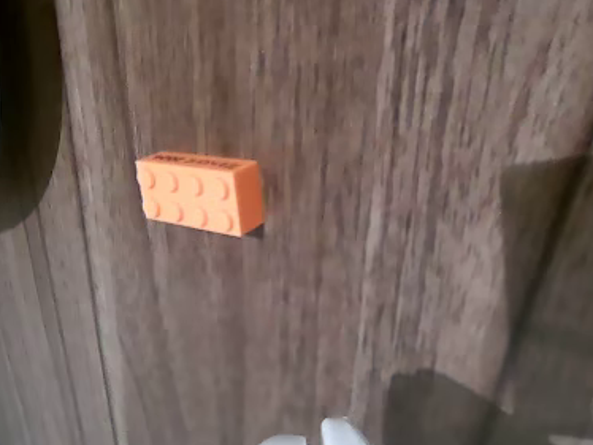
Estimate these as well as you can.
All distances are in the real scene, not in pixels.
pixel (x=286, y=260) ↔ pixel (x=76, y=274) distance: 4.1 inches
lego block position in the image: (x=200, y=192)
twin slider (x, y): not in this picture
